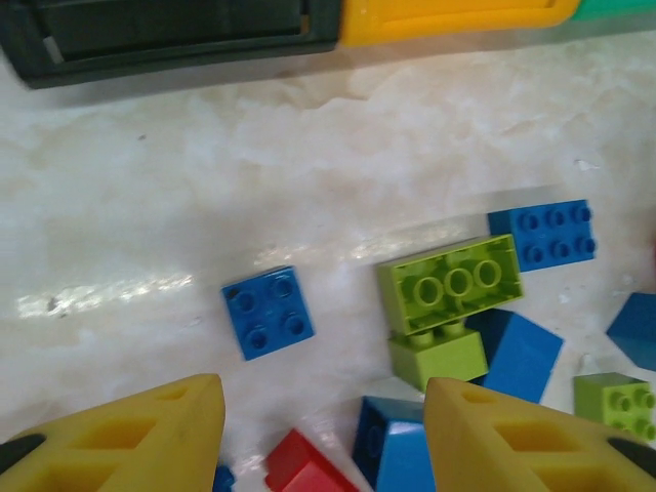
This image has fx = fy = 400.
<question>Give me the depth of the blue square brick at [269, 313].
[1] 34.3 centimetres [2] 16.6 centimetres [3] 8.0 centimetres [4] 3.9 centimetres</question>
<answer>[2]</answer>
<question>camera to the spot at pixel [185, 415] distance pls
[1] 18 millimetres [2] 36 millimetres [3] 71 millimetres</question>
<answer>[3]</answer>
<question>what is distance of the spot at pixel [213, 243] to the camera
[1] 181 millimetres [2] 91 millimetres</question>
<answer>[1]</answer>
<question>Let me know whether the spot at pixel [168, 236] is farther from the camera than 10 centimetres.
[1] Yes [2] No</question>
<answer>[1]</answer>
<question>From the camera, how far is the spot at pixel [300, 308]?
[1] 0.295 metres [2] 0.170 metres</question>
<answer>[2]</answer>
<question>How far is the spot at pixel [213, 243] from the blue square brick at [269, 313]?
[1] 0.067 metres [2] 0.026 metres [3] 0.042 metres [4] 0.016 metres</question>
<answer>[3]</answer>
